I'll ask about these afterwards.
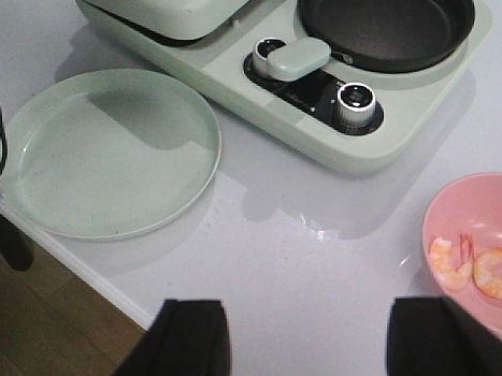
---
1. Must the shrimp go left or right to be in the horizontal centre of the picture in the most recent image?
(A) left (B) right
(A)
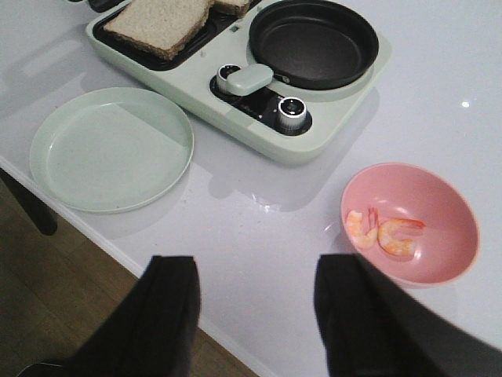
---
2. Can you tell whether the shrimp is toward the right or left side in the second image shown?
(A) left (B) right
(B)
